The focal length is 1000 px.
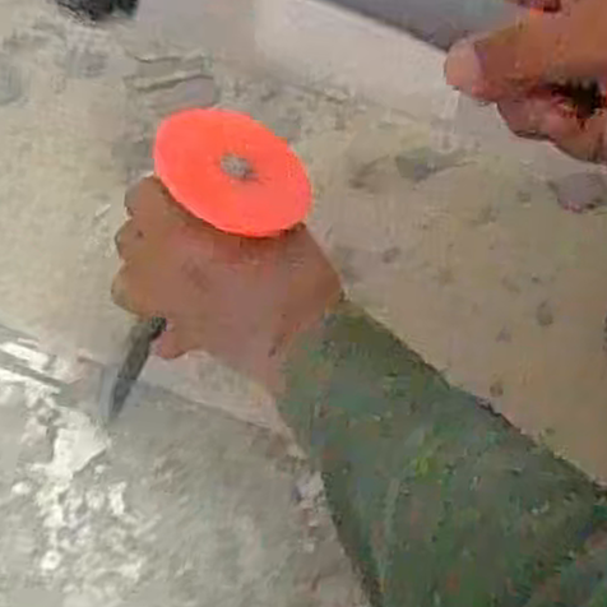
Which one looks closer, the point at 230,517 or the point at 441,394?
the point at 441,394

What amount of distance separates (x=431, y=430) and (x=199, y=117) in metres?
0.21

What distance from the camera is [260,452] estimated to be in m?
0.64

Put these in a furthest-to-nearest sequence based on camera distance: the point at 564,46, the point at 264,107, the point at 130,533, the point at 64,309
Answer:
the point at 264,107 > the point at 64,309 > the point at 130,533 > the point at 564,46

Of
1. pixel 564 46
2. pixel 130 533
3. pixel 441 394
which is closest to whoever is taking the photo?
pixel 564 46

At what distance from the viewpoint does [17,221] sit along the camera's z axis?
73.7 centimetres

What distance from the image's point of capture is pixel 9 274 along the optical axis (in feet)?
2.34

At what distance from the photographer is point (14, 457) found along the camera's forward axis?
0.65 meters

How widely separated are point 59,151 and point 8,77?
83 millimetres

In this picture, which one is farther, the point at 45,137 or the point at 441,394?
the point at 45,137

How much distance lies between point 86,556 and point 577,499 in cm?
37.8

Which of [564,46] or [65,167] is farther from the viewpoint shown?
[65,167]

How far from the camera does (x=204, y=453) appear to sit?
2.115 ft

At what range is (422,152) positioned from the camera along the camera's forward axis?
2.500ft

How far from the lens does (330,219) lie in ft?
2.45

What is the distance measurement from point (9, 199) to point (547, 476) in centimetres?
52.8

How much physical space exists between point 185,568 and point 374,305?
22.2 centimetres

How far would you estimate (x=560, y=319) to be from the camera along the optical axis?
0.68 metres

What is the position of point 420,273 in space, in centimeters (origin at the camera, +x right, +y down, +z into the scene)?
(8.4, -2.2, 71.8)

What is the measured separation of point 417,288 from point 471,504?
1.303 feet

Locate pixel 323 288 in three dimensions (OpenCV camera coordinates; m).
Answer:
(0.009, -0.007, 0.461)

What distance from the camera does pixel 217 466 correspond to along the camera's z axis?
639mm

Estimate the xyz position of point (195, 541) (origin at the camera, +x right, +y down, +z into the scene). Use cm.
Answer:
(-6.5, 14.4, 61.7)
